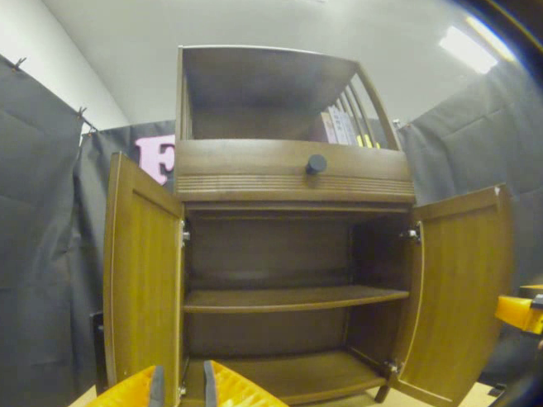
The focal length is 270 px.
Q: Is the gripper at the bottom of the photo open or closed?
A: The gripper is open, with a gap between its two fingers.
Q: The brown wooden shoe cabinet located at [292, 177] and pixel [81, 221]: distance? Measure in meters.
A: 1.304
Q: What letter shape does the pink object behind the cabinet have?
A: A capital letter F
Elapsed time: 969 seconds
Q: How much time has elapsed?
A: 969 seconds
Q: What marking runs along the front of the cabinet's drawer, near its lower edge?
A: Thin horizontal grooves run across it.
